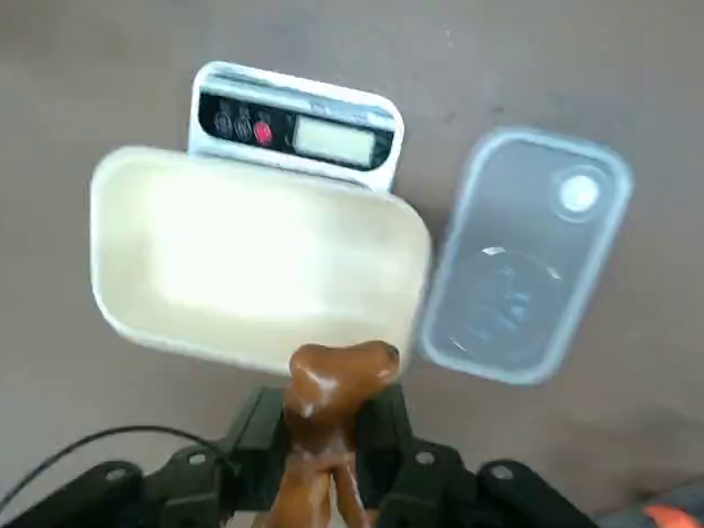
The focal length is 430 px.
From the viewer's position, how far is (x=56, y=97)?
1.081 ft

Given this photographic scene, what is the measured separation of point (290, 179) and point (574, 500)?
0.376 m

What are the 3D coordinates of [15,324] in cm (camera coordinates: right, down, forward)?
(-31.0, 5.6, 39.3)

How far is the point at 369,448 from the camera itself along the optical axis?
107 mm

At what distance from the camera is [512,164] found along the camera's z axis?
30.6 cm

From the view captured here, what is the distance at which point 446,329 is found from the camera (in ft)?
1.140

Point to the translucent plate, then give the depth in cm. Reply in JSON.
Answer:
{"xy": [526, 260], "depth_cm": 32.5}

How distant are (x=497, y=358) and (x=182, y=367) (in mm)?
275

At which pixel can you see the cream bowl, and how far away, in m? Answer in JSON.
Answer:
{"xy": [252, 263], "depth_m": 0.308}

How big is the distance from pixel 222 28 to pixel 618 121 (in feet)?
0.925

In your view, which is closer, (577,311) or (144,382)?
(577,311)

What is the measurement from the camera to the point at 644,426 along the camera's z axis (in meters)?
0.354

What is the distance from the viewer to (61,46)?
31.8 cm

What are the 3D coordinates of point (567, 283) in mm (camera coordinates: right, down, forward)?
(164, 15, 326)

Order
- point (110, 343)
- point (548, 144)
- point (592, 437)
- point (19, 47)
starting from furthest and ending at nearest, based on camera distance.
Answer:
point (110, 343), point (592, 437), point (19, 47), point (548, 144)

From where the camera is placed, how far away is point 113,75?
320mm

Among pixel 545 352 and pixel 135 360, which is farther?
pixel 135 360

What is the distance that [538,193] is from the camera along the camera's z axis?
0.310m

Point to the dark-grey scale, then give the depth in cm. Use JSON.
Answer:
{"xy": [296, 125], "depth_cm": 30.0}

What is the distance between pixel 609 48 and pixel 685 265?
0.542ft
